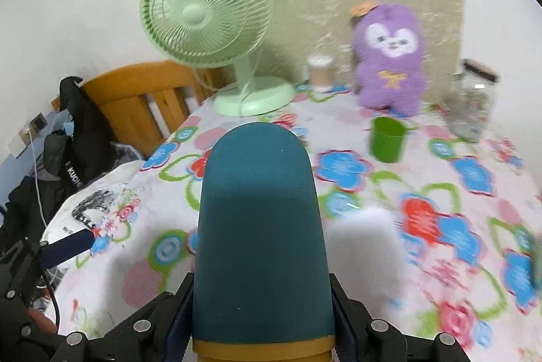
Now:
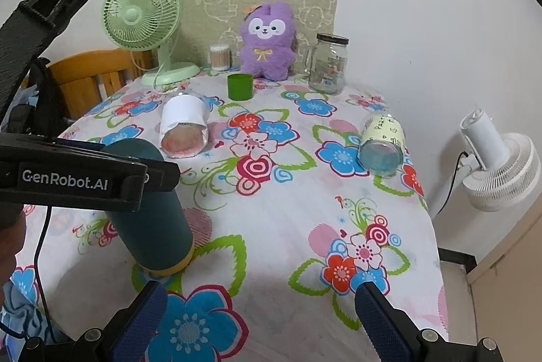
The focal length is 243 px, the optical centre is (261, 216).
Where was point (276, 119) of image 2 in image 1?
[450, 208]
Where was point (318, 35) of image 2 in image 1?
[464, 64]
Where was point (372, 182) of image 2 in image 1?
[539, 312]
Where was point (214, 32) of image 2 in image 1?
[307, 38]
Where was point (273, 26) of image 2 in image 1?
[402, 40]
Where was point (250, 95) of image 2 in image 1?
[401, 154]
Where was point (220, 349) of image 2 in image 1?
out of view
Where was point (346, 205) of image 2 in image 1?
[524, 357]
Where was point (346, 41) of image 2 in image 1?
[497, 78]
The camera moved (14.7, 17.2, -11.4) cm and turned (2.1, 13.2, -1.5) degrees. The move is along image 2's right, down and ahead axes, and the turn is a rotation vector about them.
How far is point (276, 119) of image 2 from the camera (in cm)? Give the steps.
Match in image 1: (450, 208)
Lens distortion: too large to triangulate
Depth ≈ 39.1 cm
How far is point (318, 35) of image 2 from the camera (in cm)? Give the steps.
Match in image 1: (464, 64)
Lens distortion: too large to triangulate
Depth ≈ 40.6 cm
